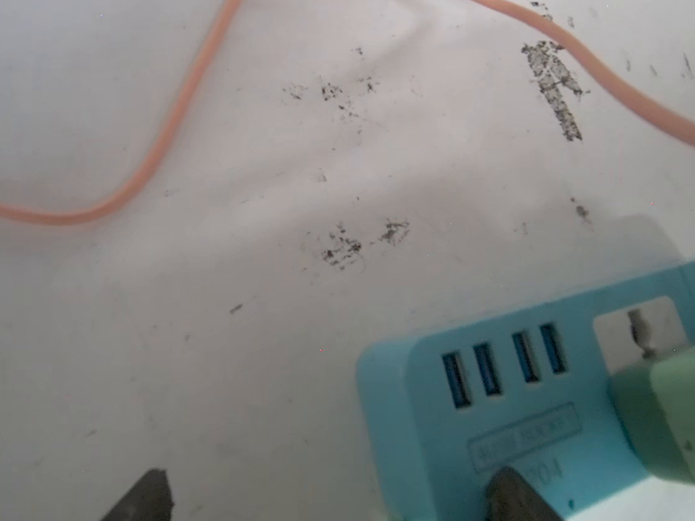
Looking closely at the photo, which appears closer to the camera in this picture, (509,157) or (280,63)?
(280,63)

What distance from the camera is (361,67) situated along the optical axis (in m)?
0.156

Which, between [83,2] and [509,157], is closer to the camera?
[83,2]

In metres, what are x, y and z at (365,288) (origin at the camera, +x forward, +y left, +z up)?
(0.136, -0.005, -0.008)

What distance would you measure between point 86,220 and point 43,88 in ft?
0.135

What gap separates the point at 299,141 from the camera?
0.461ft

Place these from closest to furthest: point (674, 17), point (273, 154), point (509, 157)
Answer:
point (273, 154) < point (509, 157) < point (674, 17)

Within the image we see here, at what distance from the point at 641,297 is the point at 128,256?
152mm

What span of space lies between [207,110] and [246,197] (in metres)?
0.030

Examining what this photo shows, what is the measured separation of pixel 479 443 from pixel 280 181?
0.091 meters

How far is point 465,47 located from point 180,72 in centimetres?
11.5

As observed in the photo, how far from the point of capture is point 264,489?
113mm

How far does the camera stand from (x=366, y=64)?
0.515 ft

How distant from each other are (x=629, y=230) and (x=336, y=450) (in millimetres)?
147

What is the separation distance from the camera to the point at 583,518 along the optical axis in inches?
5.58

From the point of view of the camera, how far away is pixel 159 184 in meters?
0.122

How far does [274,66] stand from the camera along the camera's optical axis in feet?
0.473

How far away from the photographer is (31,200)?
0.361ft

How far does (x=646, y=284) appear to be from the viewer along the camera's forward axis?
0.133 metres

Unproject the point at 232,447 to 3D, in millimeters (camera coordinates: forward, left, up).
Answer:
(113, 32, -48)

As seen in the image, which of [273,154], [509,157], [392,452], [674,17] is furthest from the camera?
[674,17]

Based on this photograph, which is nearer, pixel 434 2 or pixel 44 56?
pixel 44 56

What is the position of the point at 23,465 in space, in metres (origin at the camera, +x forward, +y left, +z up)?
(0.097, 0.079, -0.046)
